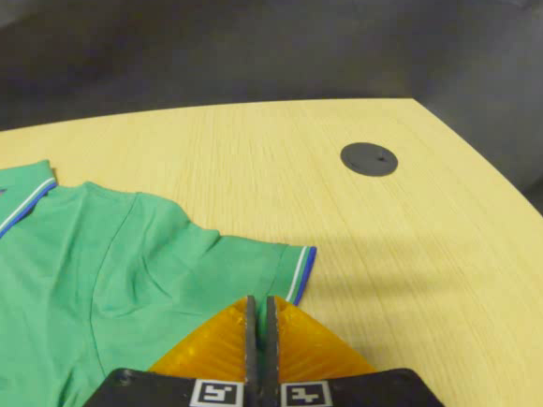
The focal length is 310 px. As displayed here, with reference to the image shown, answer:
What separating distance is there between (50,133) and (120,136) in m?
0.131

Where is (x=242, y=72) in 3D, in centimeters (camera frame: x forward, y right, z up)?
(34.5, -3.6, 18.7)

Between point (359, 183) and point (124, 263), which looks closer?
point (124, 263)

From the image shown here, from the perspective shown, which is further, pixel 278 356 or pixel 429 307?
pixel 429 307

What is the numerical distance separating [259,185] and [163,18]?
0.851 feet

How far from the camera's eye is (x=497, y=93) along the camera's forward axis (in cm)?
30.1

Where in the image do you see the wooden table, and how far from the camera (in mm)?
[458, 247], 184 mm

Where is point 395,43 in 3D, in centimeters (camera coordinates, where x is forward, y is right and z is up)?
(30.5, 16.1, 22.4)

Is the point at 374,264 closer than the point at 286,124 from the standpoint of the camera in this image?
Yes

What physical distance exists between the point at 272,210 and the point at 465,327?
16.2cm

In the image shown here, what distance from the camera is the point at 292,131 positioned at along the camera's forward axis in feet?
1.009

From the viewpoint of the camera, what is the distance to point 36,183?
0.221 m

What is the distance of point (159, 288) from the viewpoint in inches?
6.57

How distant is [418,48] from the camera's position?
305mm

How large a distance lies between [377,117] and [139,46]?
1.038 feet

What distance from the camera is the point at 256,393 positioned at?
0.071 metres

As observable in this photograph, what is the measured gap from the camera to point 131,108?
14.74 inches

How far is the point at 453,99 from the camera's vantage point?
0.346 metres
